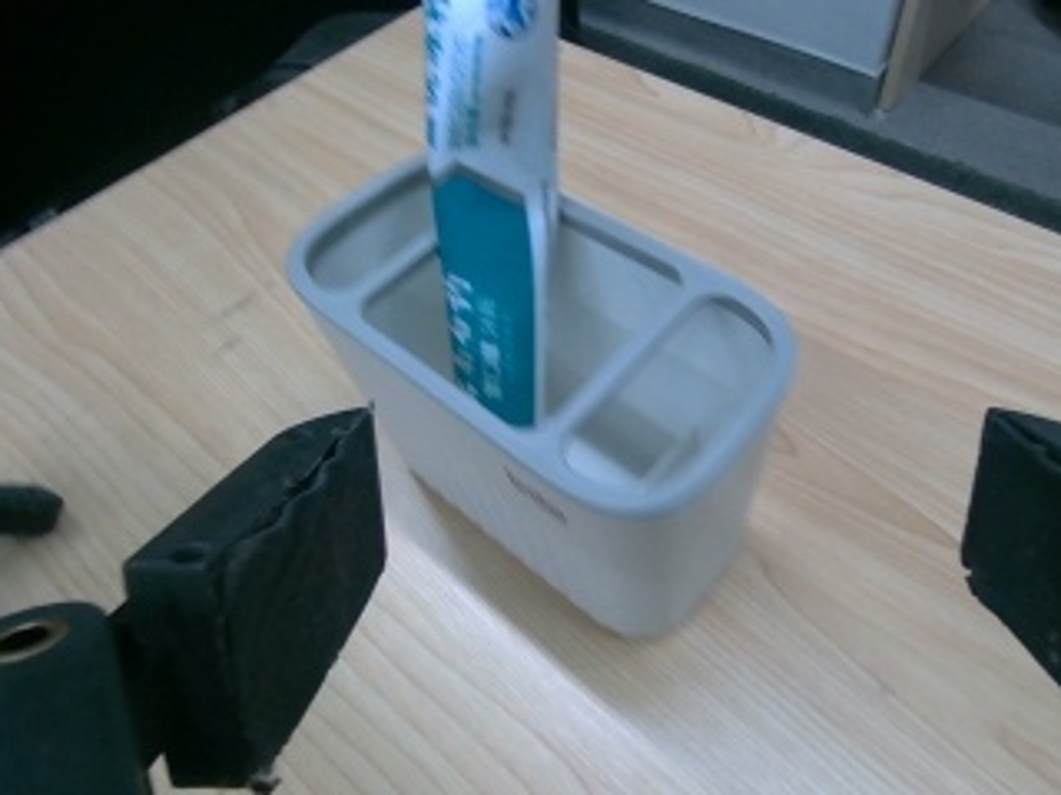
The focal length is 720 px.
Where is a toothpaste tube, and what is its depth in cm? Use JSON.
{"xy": [492, 38], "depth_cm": 17.6}
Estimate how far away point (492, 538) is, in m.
0.28
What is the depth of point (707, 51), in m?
1.52
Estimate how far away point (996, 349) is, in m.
0.32
